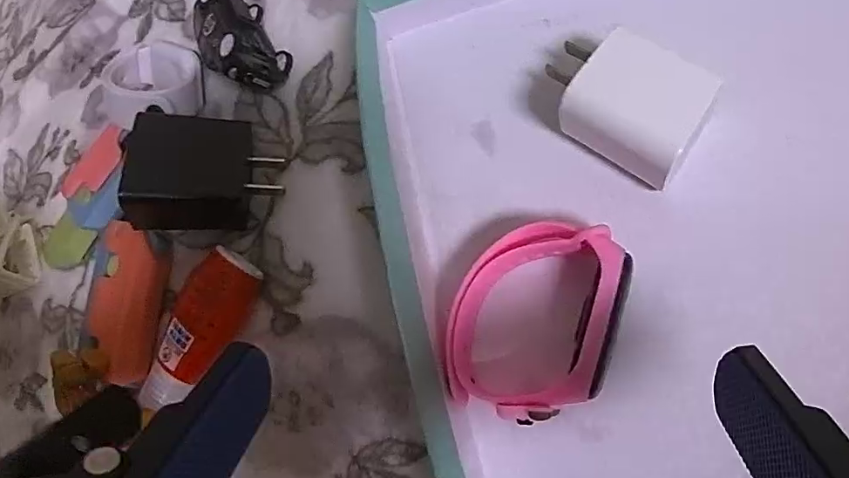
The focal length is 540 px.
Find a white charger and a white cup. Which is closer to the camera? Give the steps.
White charger: at (640, 108), depth ≈ 16.1 cm
White cup: at (152, 78), depth ≈ 22.5 cm
Depths: 16.1 < 22.5
Closer to the camera: white charger
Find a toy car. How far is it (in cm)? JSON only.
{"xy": [239, 43], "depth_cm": 20.1}
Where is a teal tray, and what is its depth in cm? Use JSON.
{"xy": [383, 134], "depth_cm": 18.0}
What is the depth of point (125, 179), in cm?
16.8
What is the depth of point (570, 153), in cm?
18.9
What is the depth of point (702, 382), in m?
0.153
